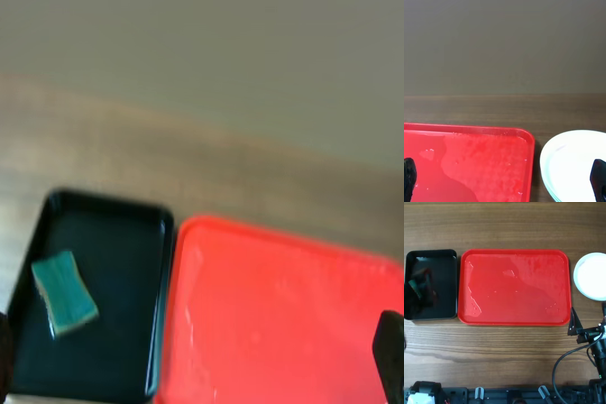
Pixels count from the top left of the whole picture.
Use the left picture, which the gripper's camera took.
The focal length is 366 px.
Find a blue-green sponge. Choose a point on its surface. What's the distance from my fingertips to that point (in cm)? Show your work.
Where the fingertips would meet: pixel (190, 331), depth ≈ 9.5 cm
Blue-green sponge: pixel (64, 294), depth ≈ 45.0 cm
Forward = object depth - fingertip depth = 45.0 - 9.5 = 35.5 cm
Right of the fingertips ≈ -16.0 cm
Down from the fingertips ≈ 8.0 cm
Straight-line distance = sqrt(forward^2 + right^2 + down^2) = sqrt(35.5^2 + (-16.0)^2 + 8.0^2) = 39.8 cm
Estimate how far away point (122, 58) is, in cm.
61.5
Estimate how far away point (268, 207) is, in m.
0.637
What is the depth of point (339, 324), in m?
0.542
